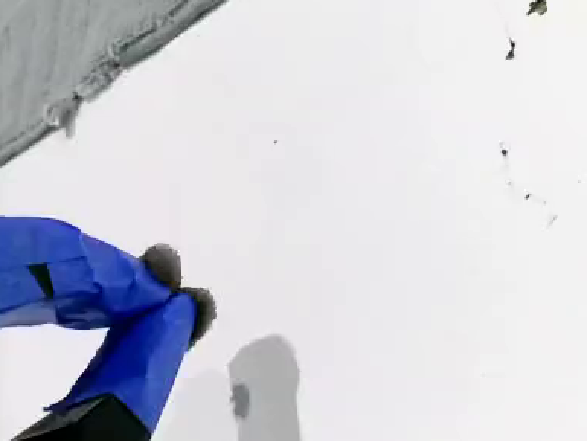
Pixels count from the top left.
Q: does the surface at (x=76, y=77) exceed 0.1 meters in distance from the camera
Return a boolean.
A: True
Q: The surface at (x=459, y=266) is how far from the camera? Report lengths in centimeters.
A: Approximately 12.7 centimeters.
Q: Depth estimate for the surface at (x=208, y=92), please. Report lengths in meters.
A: Approximately 0.195 meters.
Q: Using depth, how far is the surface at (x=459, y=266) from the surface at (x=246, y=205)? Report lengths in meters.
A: Approximately 0.061 meters.
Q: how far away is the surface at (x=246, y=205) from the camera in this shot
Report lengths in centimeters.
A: Approximately 17.0 centimeters.
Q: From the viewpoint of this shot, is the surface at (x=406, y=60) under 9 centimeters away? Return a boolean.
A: False
